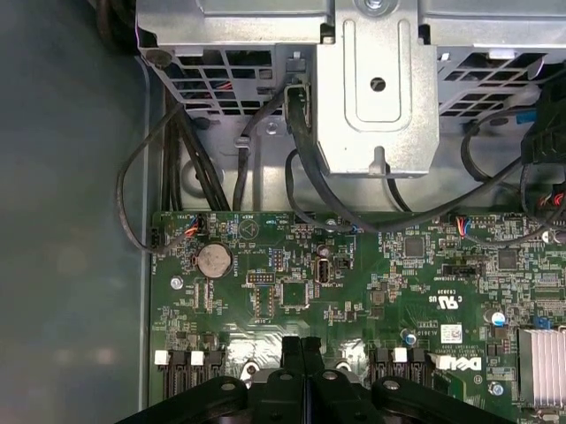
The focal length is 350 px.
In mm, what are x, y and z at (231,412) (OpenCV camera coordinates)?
(-14, 56, 100)

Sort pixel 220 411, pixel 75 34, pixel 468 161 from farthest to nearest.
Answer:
pixel 468 161
pixel 75 34
pixel 220 411

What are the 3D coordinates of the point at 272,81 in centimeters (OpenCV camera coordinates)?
(-0.4, -6.8, 17.7)

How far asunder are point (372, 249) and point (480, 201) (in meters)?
0.081

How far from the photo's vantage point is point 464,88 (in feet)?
0.599

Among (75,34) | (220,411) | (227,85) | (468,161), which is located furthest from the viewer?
(468,161)

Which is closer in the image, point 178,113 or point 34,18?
point 34,18

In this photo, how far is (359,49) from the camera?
139 millimetres

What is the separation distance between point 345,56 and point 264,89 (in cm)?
5.9

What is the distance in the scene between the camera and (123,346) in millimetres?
185

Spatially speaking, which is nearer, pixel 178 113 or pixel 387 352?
pixel 387 352

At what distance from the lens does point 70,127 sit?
0.135 meters

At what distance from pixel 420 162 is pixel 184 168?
15.4cm

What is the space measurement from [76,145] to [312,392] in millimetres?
128

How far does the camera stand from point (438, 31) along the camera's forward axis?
0.465 feet

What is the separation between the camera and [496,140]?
235 mm

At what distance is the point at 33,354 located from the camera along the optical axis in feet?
0.382

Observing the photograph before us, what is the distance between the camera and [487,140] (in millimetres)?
235

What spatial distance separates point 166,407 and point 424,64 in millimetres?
149

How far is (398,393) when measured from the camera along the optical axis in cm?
10.3

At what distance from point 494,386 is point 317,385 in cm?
16.6

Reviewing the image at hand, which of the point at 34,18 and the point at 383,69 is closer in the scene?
the point at 34,18

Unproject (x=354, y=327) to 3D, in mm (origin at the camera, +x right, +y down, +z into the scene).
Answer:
(45, 68, 213)
